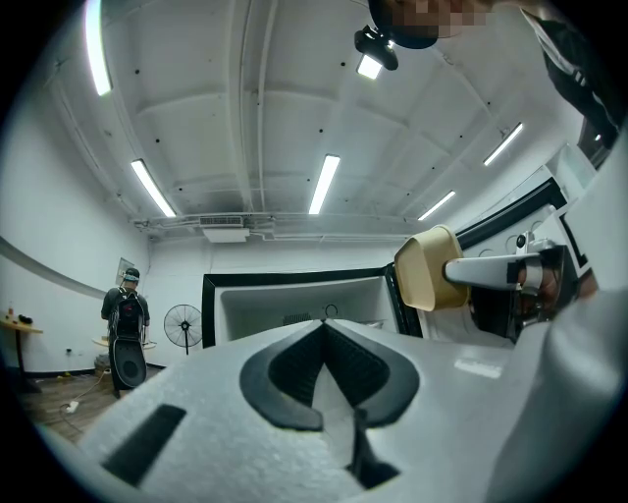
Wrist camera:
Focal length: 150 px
At what distance from the camera does point (257, 184) appear? (Unit: m)
Answer: 2.67
Estimate the distance from the camera to point (205, 199). (Unit: m)
Answer: 2.61
How far would I have to move to get from point (277, 277) to point (197, 210) in a straight line? (Unit: m)
Answer: 3.80
the depth at point (402, 134)? (Unit: m)
Answer: 2.16
Measured from the camera, is point (197, 210) farther than point (277, 277)?
Answer: Yes
